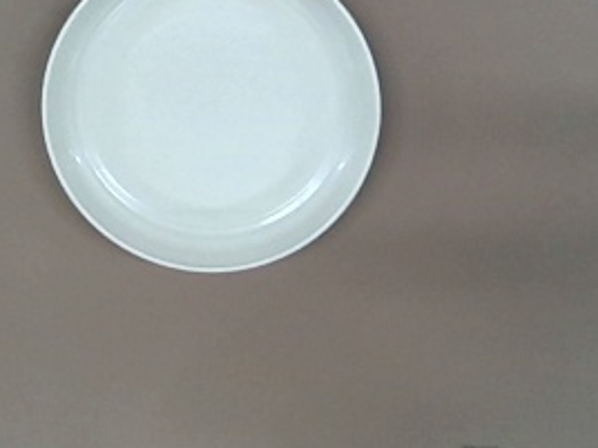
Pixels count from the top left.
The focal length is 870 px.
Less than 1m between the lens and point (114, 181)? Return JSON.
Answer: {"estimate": true}
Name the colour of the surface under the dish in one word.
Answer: Brown
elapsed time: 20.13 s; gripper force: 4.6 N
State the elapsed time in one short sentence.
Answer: The elapsed time is 20.13 s.
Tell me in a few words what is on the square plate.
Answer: The plate is round and empty.
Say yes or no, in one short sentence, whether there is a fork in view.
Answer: No, there is no fork in view.
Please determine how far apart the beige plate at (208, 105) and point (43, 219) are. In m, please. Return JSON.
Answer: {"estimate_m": 0.129}
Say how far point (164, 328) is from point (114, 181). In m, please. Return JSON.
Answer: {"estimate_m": 0.108}
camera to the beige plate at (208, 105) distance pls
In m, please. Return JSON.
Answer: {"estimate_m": 0.519}
